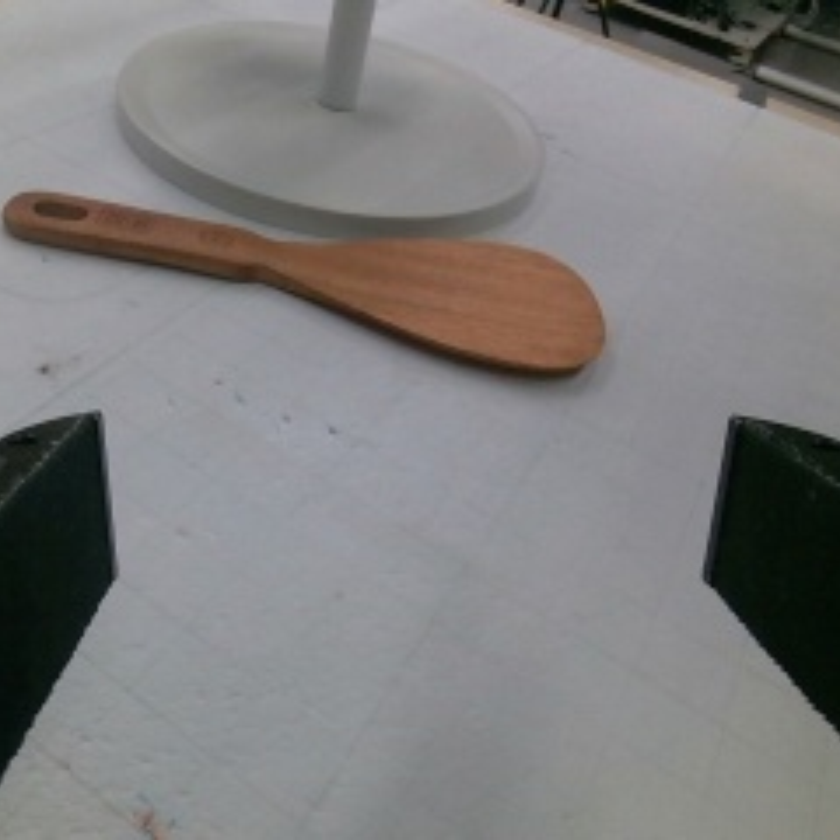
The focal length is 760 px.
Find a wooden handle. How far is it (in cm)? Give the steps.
Location: (61, 218)
Edges: (4, 210), (262, 258)
Apparent span = sqrt((262 - 4)^2 + (258 - 210)^2) = 262 px
True span: about 9.4 cm
Distance from the camera = focal length * true span / apparent span = 760 * 9.4 / 262 = 27.3 cm
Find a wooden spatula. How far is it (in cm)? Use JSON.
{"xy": [488, 302], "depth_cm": 28.2}
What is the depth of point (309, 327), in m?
0.266
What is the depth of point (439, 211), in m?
0.314
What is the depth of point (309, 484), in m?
0.217
